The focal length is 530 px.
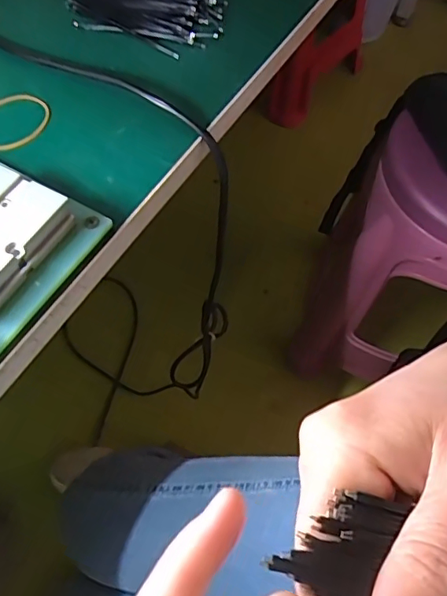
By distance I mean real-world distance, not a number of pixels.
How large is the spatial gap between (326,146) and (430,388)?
1388 millimetres

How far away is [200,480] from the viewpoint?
1.494 ft

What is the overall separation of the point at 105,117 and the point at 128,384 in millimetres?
744

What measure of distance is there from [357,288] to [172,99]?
1.748 ft

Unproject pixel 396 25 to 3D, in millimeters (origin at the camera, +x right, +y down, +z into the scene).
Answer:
(514, -812, 1552)

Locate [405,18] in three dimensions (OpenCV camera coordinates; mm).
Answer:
(546, -839, 1562)

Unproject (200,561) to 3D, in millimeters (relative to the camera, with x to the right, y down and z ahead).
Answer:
(-5, 60, 122)

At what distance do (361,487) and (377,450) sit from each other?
0.035 feet

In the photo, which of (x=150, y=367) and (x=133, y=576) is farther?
(x=150, y=367)

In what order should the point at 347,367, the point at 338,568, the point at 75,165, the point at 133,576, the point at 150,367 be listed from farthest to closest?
the point at 150,367, the point at 347,367, the point at 133,576, the point at 75,165, the point at 338,568

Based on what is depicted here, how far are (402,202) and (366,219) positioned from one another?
0.271 feet

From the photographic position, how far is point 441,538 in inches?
4.98

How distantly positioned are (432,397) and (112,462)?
1.357 feet

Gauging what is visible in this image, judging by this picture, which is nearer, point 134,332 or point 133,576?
point 133,576

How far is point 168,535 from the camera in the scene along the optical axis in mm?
441

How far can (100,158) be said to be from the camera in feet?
1.075

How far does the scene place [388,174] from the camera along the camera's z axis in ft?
2.262

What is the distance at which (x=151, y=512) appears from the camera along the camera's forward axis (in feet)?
1.466

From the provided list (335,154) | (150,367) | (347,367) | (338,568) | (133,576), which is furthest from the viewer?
(335,154)

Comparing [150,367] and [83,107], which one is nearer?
[83,107]

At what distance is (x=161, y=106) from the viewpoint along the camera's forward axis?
0.333 meters

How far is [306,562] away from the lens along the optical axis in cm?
13.1

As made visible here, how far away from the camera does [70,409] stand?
1039mm
